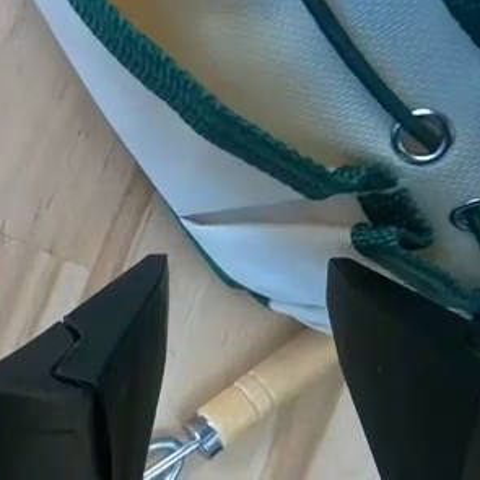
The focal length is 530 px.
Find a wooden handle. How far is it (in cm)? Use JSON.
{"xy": [301, 360], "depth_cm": 21.0}
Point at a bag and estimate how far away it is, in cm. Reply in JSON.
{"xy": [334, 0], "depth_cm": 7.6}
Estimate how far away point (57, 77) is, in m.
0.184
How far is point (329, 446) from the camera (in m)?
0.224
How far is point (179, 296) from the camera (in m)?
0.198
